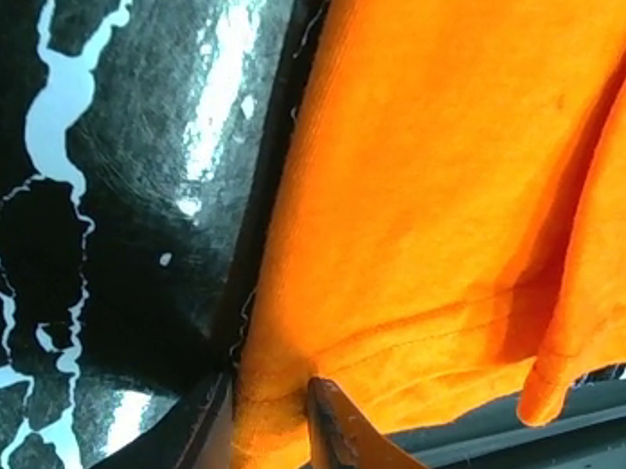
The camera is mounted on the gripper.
> Of the spot at pixel [349, 250] and the spot at pixel [98, 79], which has the smaller depth?
The spot at pixel [98, 79] sits closer.
> Is the spot at pixel [92, 18] more remote from the camera than the spot at pixel [601, 76]? Yes or no?
no
> Work out how far the spot at pixel [45, 261] is from the camera's viewpoint.
Maybe 10.9 centimetres.
> Tell me whether the spot at pixel [45, 139] is closer to the camera than the spot at pixel [209, 236]. Yes or no?
yes
> I'm wondering how far the spot at pixel [601, 76] is from the spot at pixel [98, 79].
Roughly 11.2 centimetres.
